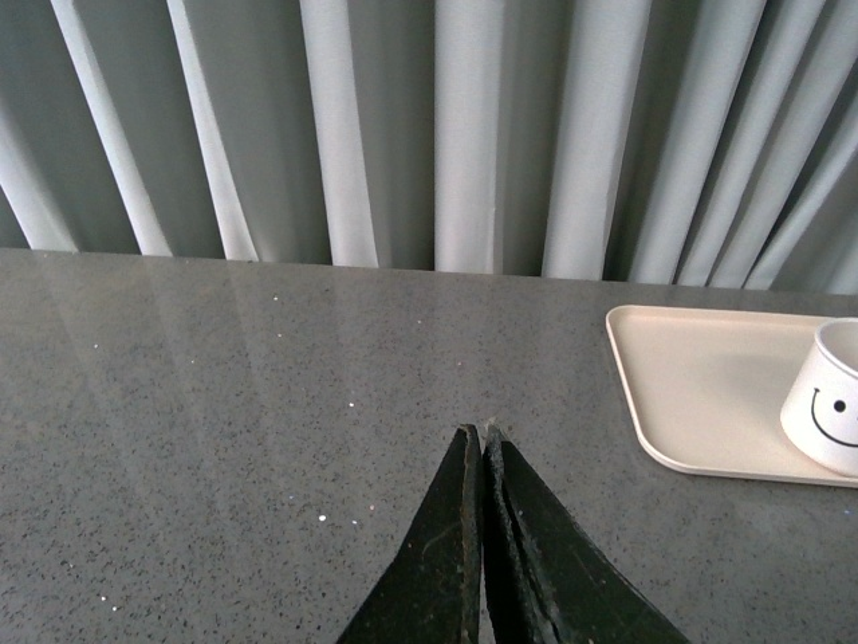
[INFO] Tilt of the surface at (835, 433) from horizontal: 85 degrees
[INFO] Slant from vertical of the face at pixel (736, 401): 89 degrees
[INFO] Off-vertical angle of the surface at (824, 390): 3 degrees
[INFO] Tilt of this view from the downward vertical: 58 degrees
